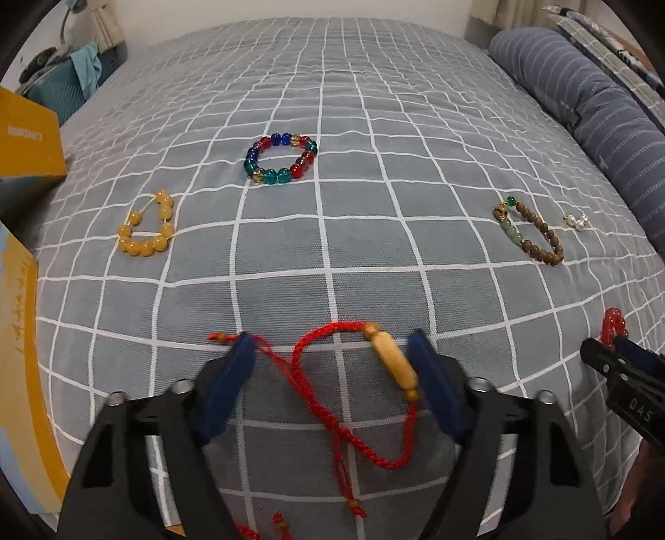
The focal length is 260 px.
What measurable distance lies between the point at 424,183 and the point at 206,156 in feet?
0.588

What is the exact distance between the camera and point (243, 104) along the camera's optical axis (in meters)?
0.248

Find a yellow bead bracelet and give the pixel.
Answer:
(148, 231)

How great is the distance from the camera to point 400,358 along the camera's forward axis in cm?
10.4

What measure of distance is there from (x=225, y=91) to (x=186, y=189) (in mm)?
244

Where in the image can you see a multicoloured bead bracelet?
(281,158)

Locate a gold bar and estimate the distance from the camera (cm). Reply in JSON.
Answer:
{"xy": [393, 364], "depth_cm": 10.3}

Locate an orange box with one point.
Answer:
[29, 141]

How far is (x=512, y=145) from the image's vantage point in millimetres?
239

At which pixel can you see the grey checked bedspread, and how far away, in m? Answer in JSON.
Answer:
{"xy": [374, 104], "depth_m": 0.254}

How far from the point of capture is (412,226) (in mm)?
146

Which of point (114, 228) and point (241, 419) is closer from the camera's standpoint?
point (241, 419)

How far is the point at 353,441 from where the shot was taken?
9.1 cm

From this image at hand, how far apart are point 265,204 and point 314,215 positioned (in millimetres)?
33

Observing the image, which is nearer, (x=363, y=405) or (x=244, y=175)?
(x=363, y=405)

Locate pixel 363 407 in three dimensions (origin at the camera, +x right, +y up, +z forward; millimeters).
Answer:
(14, -58, 99)

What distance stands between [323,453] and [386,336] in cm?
6.0

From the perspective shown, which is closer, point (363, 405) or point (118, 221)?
point (363, 405)

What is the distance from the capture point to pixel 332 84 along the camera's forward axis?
0.292 meters

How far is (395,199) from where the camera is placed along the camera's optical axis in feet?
0.521

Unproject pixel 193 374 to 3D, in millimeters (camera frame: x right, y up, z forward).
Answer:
(-66, -48, 103)

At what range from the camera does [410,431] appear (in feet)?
0.306
